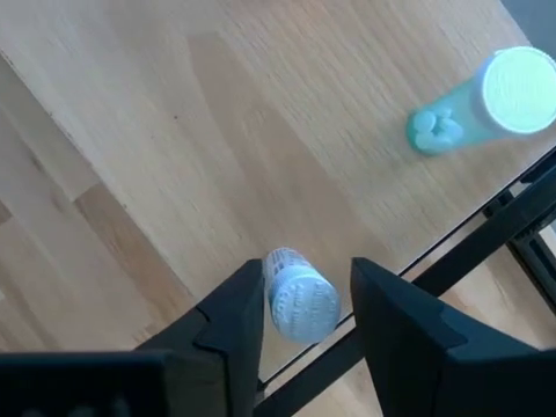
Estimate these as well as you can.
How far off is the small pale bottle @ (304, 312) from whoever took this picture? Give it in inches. 3.8 in
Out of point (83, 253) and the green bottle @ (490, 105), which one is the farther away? point (83, 253)
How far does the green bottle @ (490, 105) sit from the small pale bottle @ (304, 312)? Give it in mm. 82 mm
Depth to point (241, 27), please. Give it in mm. 168 mm
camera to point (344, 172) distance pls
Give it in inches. 6.7 in
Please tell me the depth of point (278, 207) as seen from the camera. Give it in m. 0.169 m
